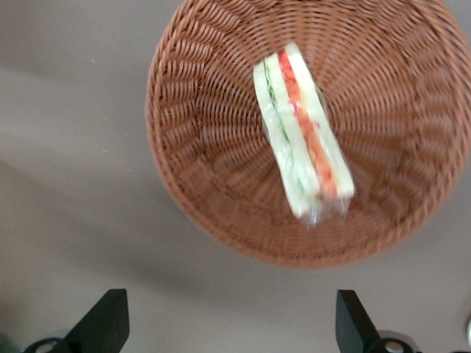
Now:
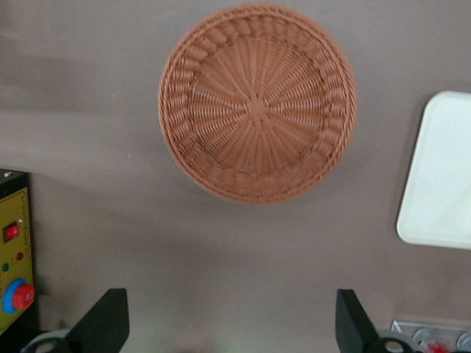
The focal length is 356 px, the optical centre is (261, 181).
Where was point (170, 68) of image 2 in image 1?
[173, 34]
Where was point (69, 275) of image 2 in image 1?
[15, 284]
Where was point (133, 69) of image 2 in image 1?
[123, 24]
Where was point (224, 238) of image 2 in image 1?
[220, 285]
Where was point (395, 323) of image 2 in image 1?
out of view
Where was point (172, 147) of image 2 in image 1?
[159, 159]
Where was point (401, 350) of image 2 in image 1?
on the gripper
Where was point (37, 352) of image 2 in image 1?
on the gripper
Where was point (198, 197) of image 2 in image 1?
[193, 227]
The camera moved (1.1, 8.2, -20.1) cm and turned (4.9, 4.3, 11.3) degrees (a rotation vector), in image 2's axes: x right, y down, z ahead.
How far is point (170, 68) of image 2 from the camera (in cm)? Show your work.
Same point in image 1: (173, 34)
Lens distortion: small
With the camera's turn undone = (173, 34) rotated by (-4.9, -4.3, -11.3) degrees = (123, 88)
Disparity in x = 123 - 170 = -47 px
Pixels from centre = 123 - 261 = -138 px
Depth = (focal length × move right - pixels from centre × move ahead) / disparity = (356 × 1.1 - (-138) × (-20.1)) / (-47) = (391.6 - 2773.8) / (-47) = -2382.2 / (-47) = 50.7 cm
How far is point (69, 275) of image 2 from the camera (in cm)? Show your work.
Same point in image 1: (15, 284)
Lens distortion: small
With the camera's turn undone = (15, 284) rotated by (-4.9, -4.3, -11.3) degrees = (-6, 379)
Disparity in y = 379 - 275 = 104 px
Pixels from centre = 379 - 181 = 198 px
Depth = (focal length × move down - pixels from centre × move ahead) / disparity = (356 × 8.2 - 198 × (-20.1)) / 104 = (2919.2 - (-3979.8)) / 104 = 6899 / 104 = 66.3 cm
